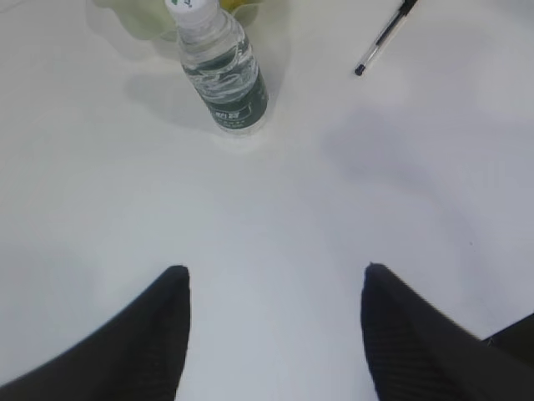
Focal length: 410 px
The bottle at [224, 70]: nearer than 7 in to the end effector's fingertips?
No.
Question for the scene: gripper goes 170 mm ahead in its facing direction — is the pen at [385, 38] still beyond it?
Yes.
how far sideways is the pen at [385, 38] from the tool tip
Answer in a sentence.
Relative to the jaws, the side-to-side position of the pen at [385, 38] is 119 mm to the right.
